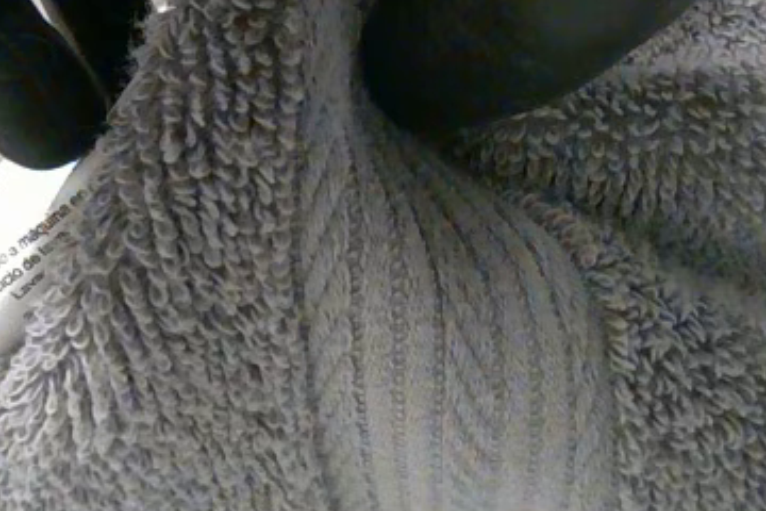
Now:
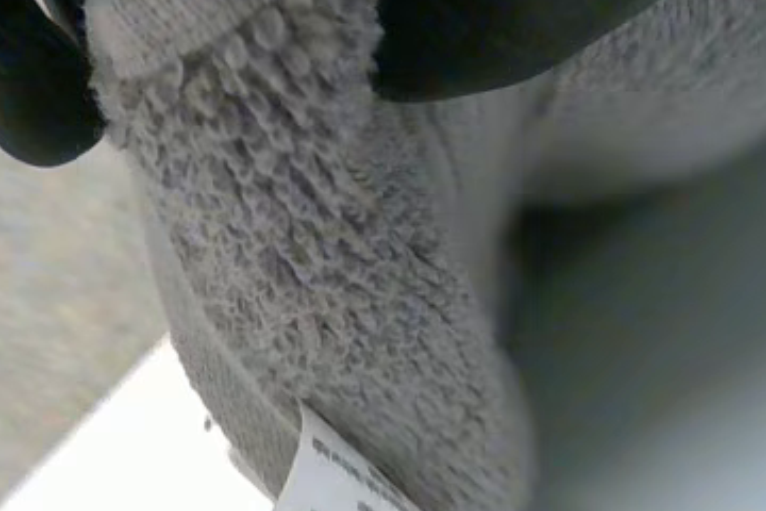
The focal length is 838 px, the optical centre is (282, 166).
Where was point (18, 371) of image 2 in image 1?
out of view
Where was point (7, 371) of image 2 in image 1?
out of view
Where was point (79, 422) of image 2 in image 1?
out of view
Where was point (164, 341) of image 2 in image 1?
out of view
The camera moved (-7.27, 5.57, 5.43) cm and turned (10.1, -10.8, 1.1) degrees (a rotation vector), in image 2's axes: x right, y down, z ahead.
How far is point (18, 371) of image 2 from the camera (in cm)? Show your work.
Same point in image 1: out of view, so can't triangulate
Depth by eye ~ 62.4 cm
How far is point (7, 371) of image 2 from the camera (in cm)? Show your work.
Same point in image 1: out of view, so can't triangulate
Depth by eye ~ 62.1 cm
